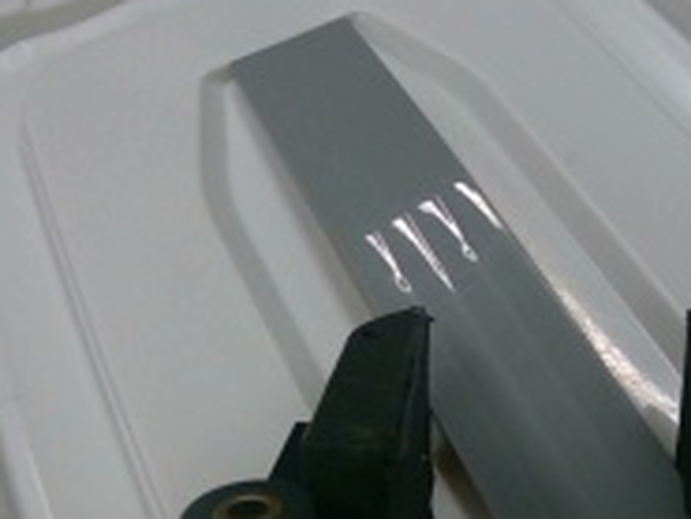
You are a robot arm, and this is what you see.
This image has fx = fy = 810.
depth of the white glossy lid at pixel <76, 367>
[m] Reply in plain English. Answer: The white glossy lid at pixel <76, 367> has a depth from the camera of 0.188 meters.
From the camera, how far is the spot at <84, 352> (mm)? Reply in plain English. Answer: In camera coordinates, the spot at <84, 352> has a depth of 189 millimeters.
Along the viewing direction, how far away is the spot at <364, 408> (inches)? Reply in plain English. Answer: The spot at <364, 408> is at a depth of 3.2 inches.
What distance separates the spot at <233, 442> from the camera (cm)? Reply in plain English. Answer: Relative to the camera, the spot at <233, 442> sits at a depth of 16.8 centimeters.
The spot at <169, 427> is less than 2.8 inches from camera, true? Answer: Nope.
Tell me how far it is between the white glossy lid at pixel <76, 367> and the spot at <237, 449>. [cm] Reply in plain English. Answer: Going straight from the white glossy lid at pixel <76, 367> to the spot at <237, 449> covers 4.4 centimeters.
